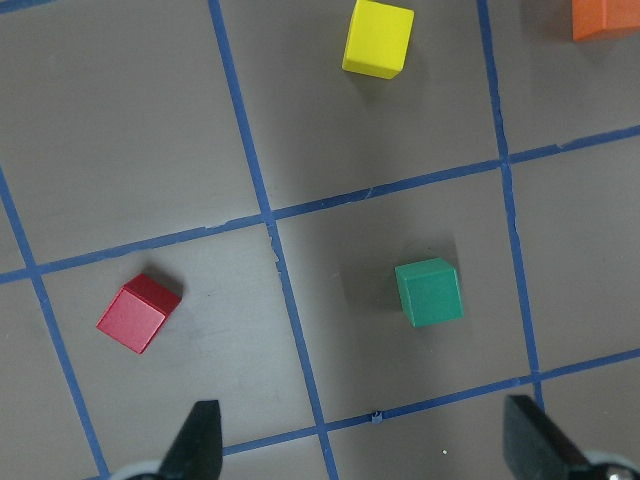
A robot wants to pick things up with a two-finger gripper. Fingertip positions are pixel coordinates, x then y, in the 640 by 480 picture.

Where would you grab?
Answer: [[111, 289], [173, 330]]

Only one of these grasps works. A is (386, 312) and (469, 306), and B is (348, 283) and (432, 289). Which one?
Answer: A

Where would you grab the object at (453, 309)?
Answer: [[383, 290], [468, 287]]

